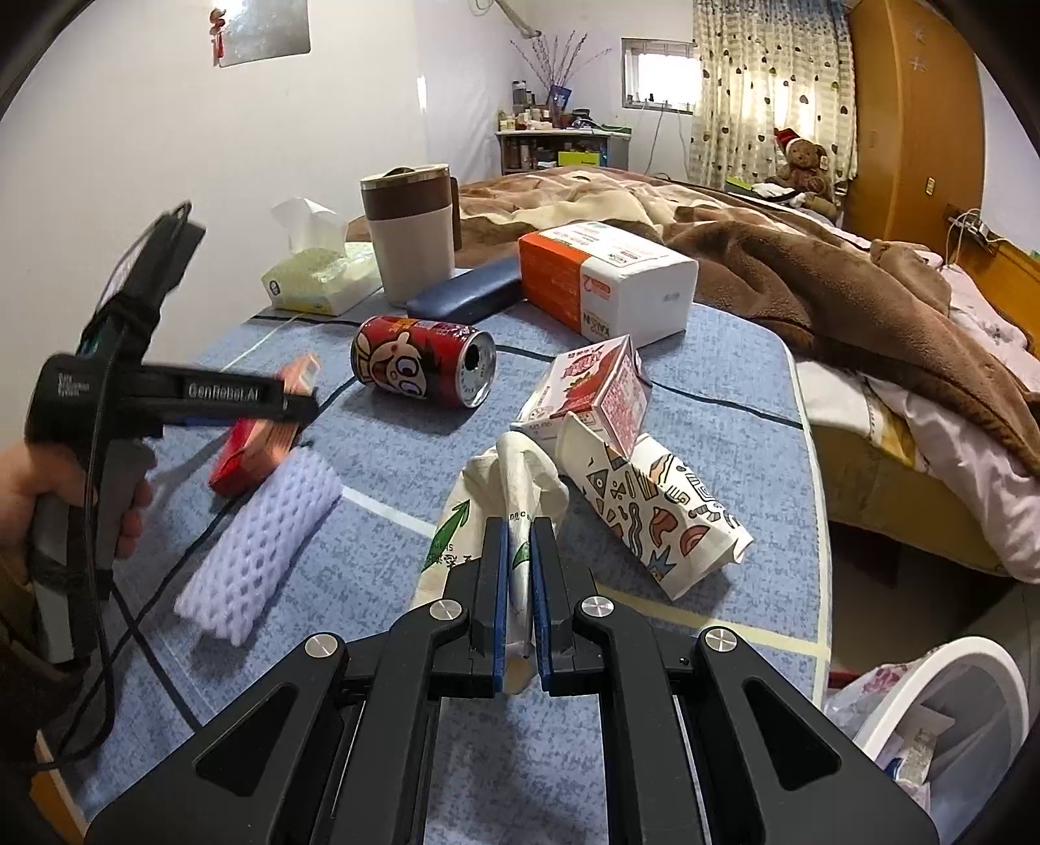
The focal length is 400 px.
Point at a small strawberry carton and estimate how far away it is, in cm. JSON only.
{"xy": [598, 390], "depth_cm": 17.4}
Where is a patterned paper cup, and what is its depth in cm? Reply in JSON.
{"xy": [657, 514], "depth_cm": 13.0}
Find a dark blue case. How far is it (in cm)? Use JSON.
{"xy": [465, 296], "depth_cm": 32.6}
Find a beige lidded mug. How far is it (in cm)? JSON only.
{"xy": [410, 228], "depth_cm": 31.5}
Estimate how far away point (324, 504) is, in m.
0.188
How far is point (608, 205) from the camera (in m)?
0.646
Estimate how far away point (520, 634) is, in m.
0.098
